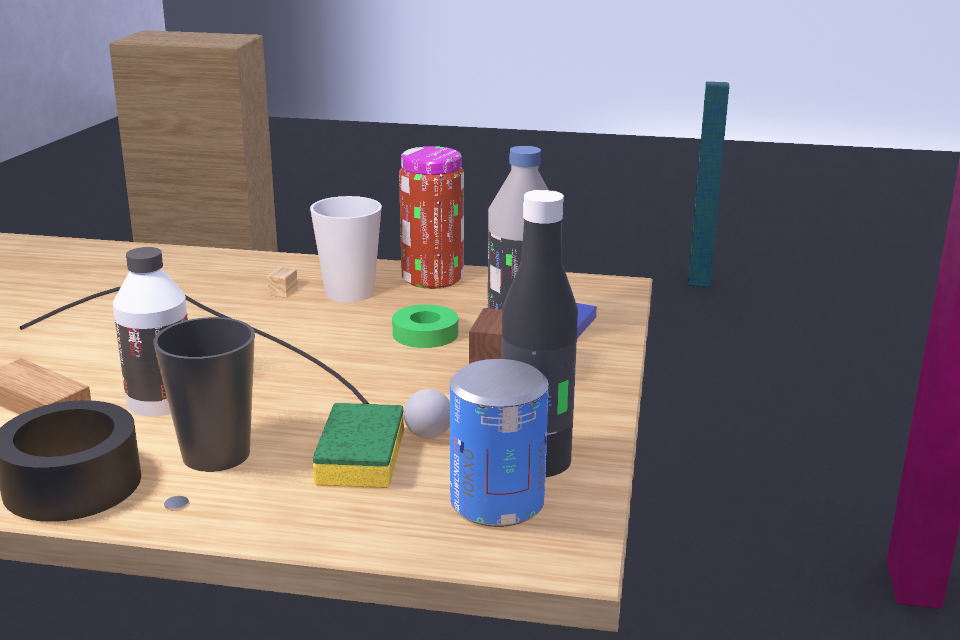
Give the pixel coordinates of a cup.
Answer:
(347, 245)

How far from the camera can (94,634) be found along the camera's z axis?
212.2 centimetres

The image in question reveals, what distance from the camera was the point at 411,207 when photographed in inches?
49.68

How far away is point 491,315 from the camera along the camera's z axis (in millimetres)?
1092

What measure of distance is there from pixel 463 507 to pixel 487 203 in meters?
3.674

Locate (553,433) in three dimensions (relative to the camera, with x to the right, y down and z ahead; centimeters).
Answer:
(5.9, 9.1, 91.7)

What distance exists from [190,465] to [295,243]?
3173 millimetres

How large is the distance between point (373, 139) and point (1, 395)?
443.2cm

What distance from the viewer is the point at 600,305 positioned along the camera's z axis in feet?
4.132

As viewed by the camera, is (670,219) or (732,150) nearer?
(670,219)

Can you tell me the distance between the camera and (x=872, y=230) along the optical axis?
13.871 feet

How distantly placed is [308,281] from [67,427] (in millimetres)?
427

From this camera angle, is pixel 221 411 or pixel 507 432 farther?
pixel 221 411

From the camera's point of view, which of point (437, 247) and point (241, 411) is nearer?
point (241, 411)

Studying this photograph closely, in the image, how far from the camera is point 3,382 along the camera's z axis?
1026 mm

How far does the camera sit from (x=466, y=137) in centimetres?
540.8

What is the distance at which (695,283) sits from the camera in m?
3.707

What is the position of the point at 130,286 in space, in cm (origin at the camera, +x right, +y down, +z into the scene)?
(-30.3, -2.9, 98.6)
